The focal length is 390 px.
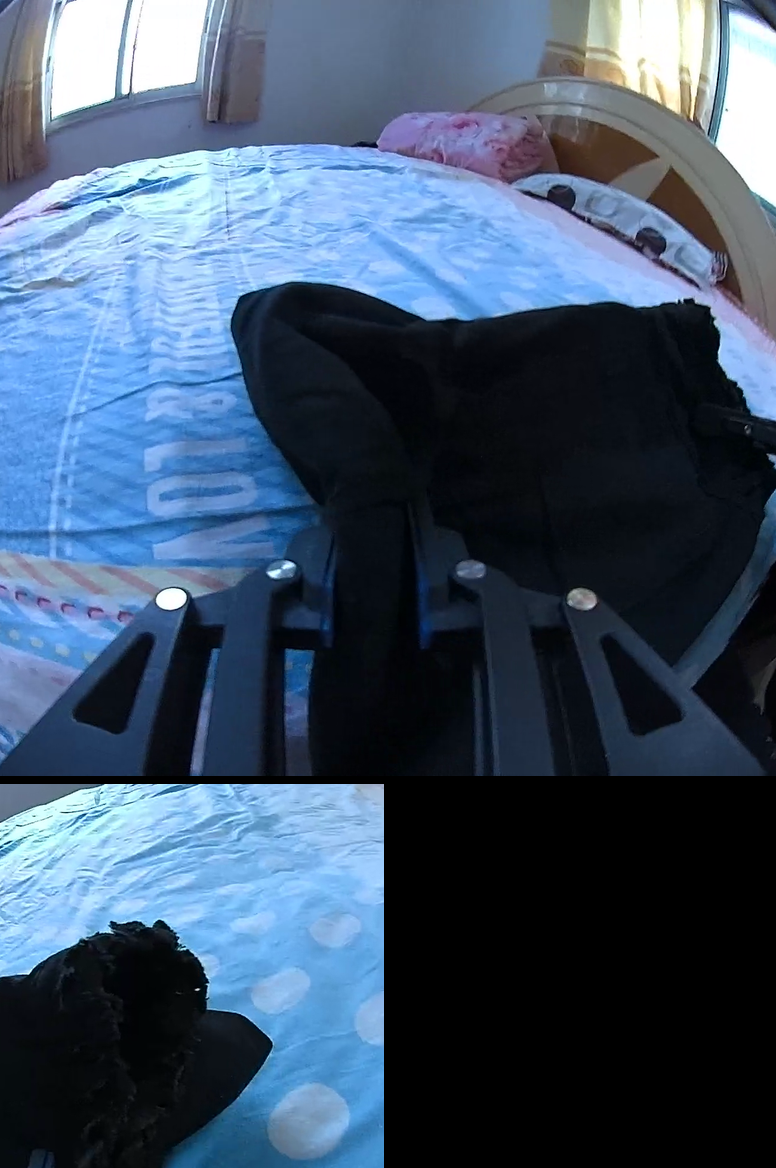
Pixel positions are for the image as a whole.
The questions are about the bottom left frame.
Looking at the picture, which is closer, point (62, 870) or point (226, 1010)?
point (226, 1010)

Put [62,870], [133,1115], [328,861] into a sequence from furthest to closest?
[62,870] > [328,861] > [133,1115]

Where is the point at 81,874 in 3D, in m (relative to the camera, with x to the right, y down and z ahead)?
(-0.122, -0.123, 0.435)

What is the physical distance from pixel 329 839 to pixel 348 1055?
0.967ft

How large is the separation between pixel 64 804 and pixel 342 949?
113.8 centimetres

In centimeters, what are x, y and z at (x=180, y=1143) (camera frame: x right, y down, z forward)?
(-0.2, 6.2, 13.7)

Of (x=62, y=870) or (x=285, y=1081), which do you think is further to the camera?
(x=62, y=870)

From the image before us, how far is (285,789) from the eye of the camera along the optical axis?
1.904 ft

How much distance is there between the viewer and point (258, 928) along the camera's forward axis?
24.7 cm

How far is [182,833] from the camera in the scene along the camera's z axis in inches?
17.96

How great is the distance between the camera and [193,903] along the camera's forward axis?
0.304 meters

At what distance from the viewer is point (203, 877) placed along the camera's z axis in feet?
1.128

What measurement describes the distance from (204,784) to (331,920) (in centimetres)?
61.0

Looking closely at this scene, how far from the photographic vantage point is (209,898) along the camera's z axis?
11.99 inches

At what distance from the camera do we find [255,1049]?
0.503 ft

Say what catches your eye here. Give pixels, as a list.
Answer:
- pants [123, 1015]

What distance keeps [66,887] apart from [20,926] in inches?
2.97

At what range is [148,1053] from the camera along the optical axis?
0.124m
